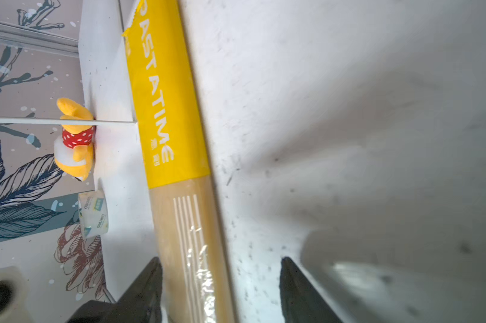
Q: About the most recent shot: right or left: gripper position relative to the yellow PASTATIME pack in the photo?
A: Right.
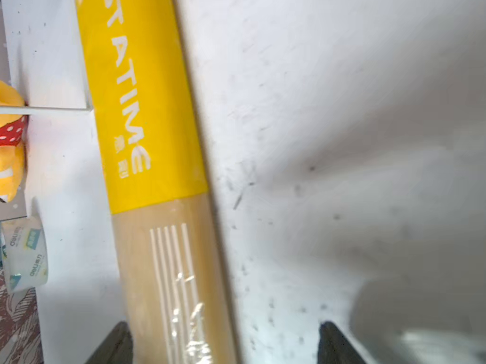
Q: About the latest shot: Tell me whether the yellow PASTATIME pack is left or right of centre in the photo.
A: Left.
